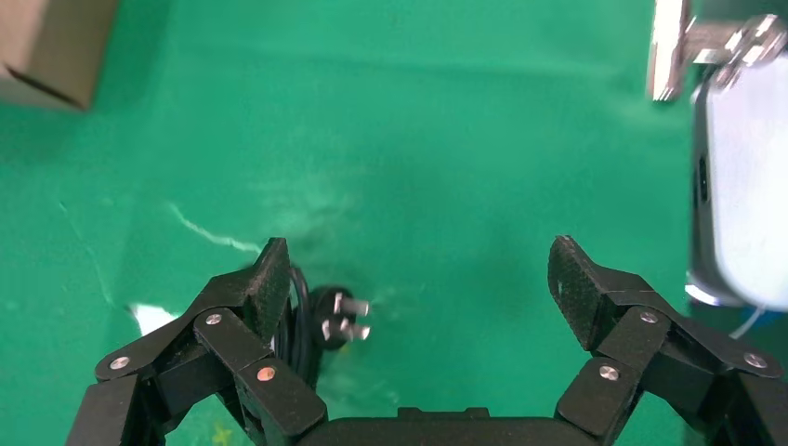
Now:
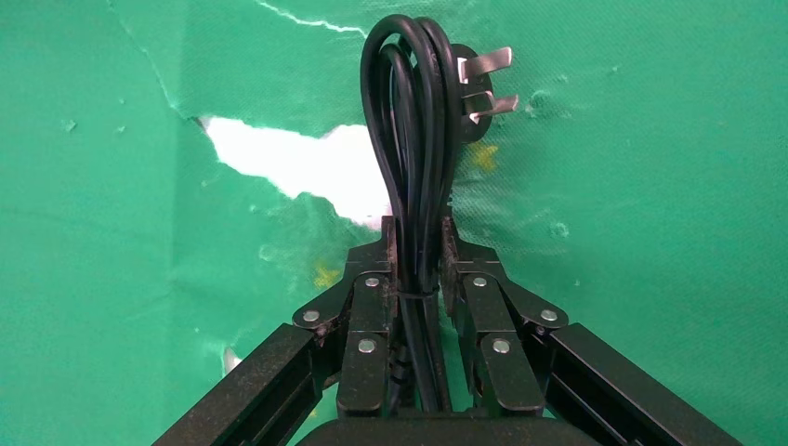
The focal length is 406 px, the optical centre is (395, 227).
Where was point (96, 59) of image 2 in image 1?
[47, 256]
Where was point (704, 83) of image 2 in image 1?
[478, 298]
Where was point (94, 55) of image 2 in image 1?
[46, 253]
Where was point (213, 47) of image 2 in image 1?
[146, 254]
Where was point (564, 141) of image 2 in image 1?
[394, 333]
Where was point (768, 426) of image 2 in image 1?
out of view
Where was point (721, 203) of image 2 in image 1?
[495, 377]
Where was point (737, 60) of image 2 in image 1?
[495, 285]
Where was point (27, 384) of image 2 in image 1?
out of view
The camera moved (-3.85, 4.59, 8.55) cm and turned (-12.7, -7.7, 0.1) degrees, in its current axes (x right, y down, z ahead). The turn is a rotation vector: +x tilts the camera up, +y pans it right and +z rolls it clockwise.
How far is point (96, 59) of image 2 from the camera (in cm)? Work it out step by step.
In image 1: (47, 256)
Lens distortion: small
Corrected for the turn = (47, 256) rotated by (12.7, 7.7, -0.1) degrees = (130, 167)
Parallax in y = 167 - 59 = 108 px
Pixels from centre = 167 - 227 = -60 px
Depth = (focal length * move down - pixels from centre * move ahead) / parallax = (406 * 4.59 - (-60) * 8.55) / 108 = (1863.54 - (-513)) / 108 = 2376.54 / 108 = 22.0 cm
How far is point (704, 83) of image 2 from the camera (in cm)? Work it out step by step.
In image 1: (478, 298)
Lens distortion: small
Corrected for the turn = (478, 298) rotated by (12.7, 7.7, -0.1) degrees = (535, 208)
Parallax in x = 535 - 704 = -169 px
Pixels from centre = 535 - 395 = 140 px
Depth = (focal length * move right - pixels from centre * move ahead) / parallax = (406 * (-3.85) - 140 * 8.55) / (-169) = (-1563.1 - 1197) / (-169) = -2760.1 / (-169) = 16.3 cm
